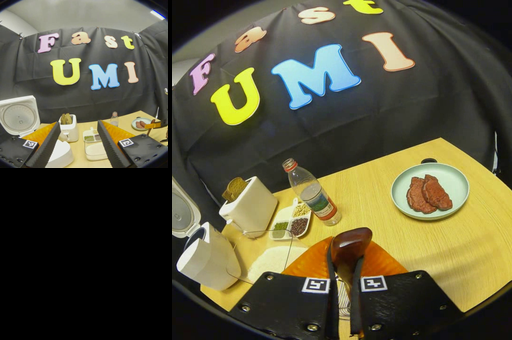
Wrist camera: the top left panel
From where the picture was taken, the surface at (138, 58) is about 936 mm away.
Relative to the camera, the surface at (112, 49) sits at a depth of 938 mm.
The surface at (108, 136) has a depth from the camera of 85 mm.
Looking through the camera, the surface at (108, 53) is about 935 mm away.
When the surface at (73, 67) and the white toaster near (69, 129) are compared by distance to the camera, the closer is the white toaster near (69, 129).
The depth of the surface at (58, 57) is 892 mm.
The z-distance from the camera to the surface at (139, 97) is 934 mm.
